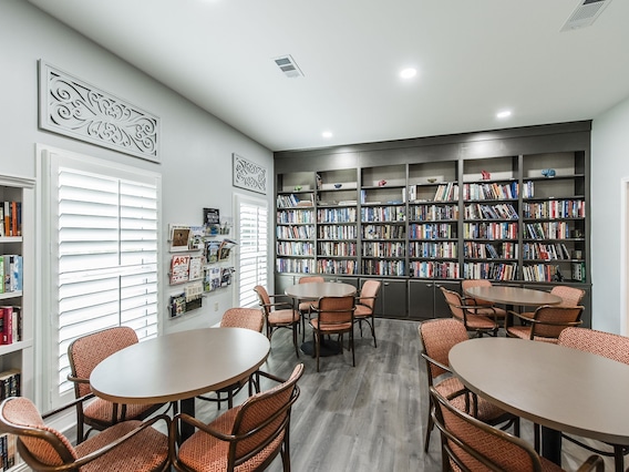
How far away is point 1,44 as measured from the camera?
194 cm

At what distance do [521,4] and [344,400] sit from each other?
3421mm

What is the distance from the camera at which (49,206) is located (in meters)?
2.15

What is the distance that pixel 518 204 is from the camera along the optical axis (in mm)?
4258

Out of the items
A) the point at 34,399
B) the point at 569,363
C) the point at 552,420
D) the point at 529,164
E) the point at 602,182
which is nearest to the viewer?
the point at 552,420

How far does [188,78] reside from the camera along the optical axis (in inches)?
119

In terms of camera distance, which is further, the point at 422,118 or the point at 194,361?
the point at 422,118

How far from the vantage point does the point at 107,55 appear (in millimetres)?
2601

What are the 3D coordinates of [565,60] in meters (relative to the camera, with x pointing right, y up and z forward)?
(2.40, 1.67, 2.54)

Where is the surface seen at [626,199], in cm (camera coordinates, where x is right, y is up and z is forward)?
(385, 44, 325)

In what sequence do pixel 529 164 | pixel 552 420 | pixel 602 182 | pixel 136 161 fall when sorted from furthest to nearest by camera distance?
pixel 529 164, pixel 602 182, pixel 136 161, pixel 552 420

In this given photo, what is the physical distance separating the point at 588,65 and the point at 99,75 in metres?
4.56

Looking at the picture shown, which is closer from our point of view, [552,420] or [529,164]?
[552,420]

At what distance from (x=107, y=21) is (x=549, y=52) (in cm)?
374

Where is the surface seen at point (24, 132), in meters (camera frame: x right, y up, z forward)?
(-2.00, 0.72, 2.05)

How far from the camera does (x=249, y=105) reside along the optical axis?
142 inches

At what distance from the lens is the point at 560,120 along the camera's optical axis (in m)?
3.89

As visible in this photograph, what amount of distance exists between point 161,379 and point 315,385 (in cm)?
171

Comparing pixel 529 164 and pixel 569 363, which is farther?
pixel 529 164

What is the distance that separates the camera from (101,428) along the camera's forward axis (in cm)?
167

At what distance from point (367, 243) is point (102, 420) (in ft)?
14.0

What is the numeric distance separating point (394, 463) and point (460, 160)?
4.32 meters

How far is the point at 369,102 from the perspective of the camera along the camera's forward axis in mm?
3467
